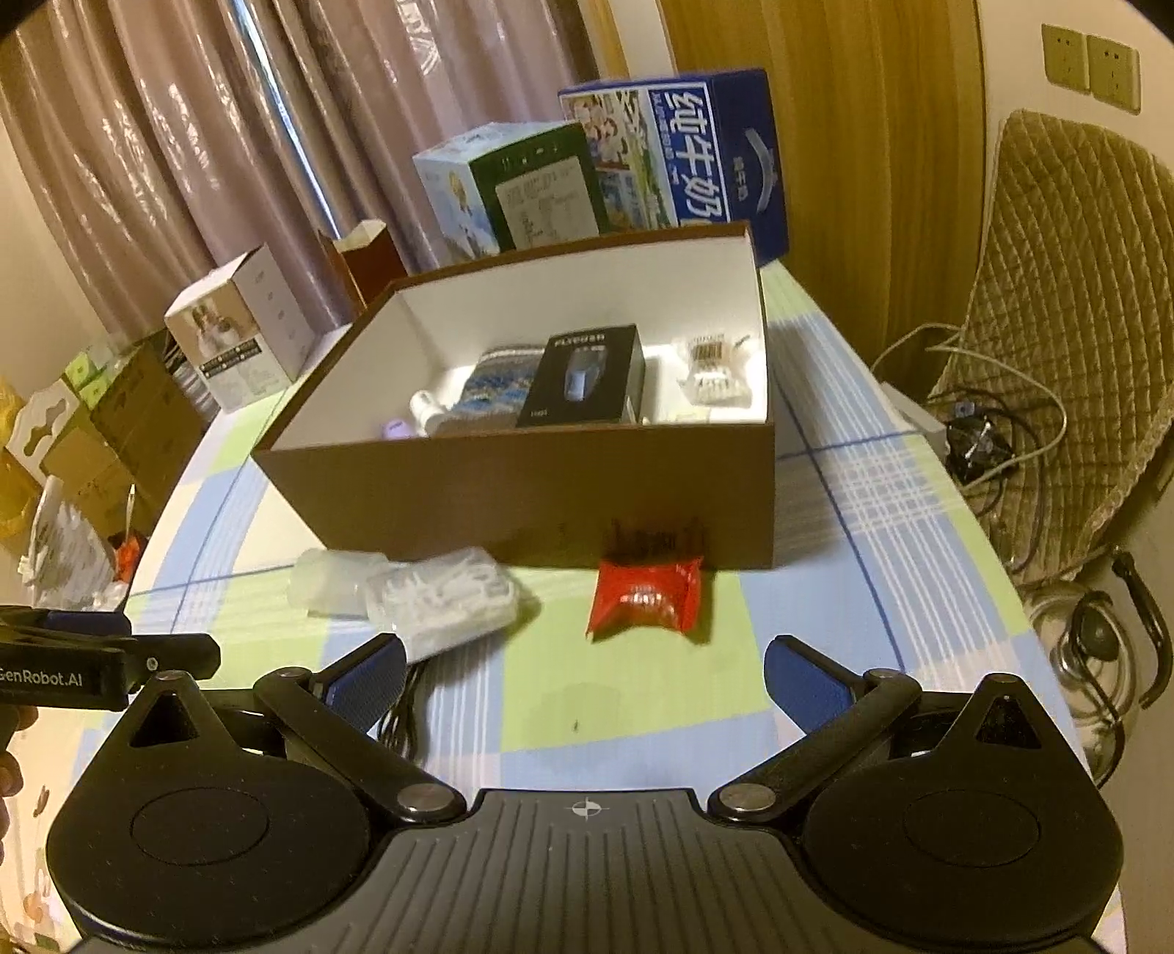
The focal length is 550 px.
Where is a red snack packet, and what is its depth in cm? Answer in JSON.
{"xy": [662, 594], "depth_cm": 29.5}
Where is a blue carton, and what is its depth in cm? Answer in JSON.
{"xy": [682, 150], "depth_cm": 48.1}
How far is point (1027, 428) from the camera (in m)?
0.620
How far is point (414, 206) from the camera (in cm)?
128.9
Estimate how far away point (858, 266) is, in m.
0.716
